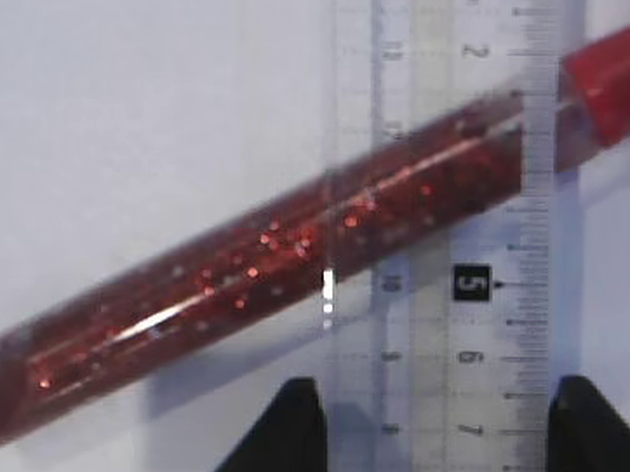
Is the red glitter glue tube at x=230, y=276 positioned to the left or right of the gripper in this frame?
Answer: left
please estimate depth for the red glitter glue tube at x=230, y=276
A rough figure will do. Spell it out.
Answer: twelve centimetres
